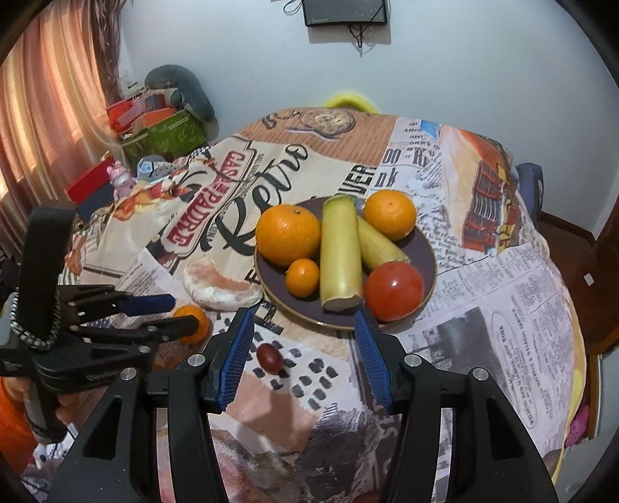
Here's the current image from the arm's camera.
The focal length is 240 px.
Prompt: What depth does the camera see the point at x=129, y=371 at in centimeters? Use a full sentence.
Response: Relative to the camera, the point at x=129, y=371 sits at a depth of 6.0 centimetres.

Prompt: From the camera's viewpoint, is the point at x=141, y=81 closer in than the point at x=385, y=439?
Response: No

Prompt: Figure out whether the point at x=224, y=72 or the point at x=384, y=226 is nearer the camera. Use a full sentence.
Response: Of the point at x=384, y=226 and the point at x=224, y=72, the shallower in depth is the point at x=384, y=226.

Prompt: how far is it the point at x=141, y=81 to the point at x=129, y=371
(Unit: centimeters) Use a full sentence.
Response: The Euclidean distance from the point at x=141, y=81 to the point at x=129, y=371 measures 209.4 centimetres.

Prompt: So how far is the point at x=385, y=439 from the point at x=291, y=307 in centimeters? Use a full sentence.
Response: From the point at x=385, y=439 to the point at x=291, y=307 it is 13.4 centimetres.

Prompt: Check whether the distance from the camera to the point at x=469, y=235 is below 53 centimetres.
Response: Yes

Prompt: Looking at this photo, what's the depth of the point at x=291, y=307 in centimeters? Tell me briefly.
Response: The point at x=291, y=307 sits 19.5 centimetres from the camera.

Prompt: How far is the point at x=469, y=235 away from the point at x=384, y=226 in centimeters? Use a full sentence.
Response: The point at x=469, y=235 and the point at x=384, y=226 sit about 13.1 centimetres from each other.

